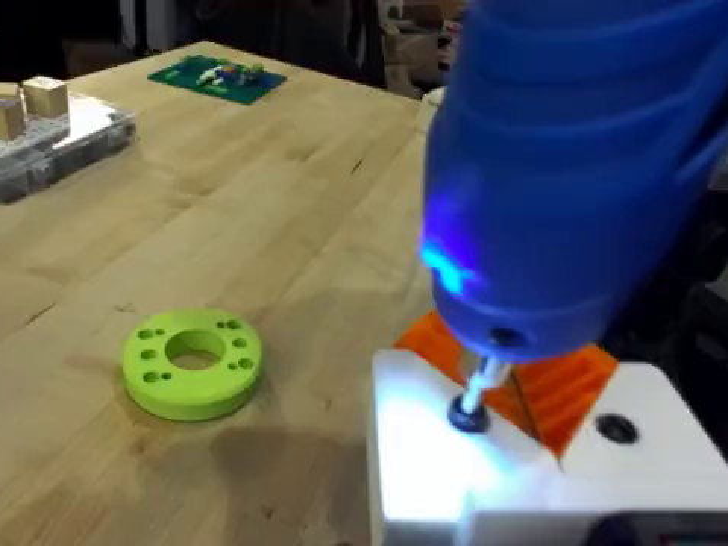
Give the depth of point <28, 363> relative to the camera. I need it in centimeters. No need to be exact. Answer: About 34 centimeters.
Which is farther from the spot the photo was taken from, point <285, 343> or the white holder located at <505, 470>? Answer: Point <285, 343>.
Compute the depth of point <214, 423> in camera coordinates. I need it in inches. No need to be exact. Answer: About 13 inches.
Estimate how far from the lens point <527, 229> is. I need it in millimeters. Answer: About 78 millimeters.
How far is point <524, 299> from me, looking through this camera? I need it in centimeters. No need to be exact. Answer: About 8 centimeters.
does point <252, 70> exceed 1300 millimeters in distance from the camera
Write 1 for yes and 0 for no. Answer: 0
